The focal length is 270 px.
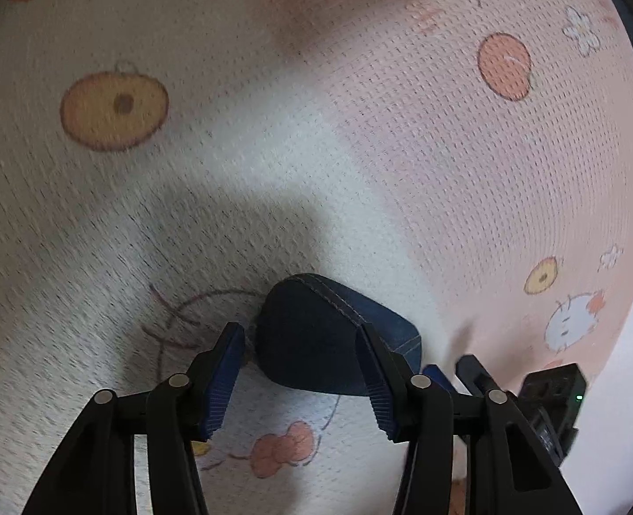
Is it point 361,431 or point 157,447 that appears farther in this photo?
point 361,431

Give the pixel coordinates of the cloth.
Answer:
[354,151]

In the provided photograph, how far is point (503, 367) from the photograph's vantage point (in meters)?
0.341

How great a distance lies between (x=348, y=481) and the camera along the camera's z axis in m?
0.168

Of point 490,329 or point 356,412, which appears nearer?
point 356,412

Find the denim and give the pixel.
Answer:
(310,341)

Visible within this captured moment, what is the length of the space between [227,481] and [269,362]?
0.256 feet

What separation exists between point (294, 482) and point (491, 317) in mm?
279

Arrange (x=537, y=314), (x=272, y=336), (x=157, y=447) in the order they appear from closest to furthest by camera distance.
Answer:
(x=157, y=447) < (x=272, y=336) < (x=537, y=314)

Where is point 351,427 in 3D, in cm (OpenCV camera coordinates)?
(2.8, 13.0, 17.9)

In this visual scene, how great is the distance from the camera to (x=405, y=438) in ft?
0.209

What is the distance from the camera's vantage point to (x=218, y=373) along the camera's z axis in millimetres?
83

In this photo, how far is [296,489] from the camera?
0.444 ft

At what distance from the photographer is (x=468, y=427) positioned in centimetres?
6.4

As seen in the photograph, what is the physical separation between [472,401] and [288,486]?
0.139 m

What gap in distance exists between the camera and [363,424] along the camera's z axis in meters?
0.189

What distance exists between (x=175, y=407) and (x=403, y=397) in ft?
0.223

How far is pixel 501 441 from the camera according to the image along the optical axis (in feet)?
0.156

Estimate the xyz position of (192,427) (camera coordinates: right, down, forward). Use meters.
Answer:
(-0.034, 0.048, 0.060)
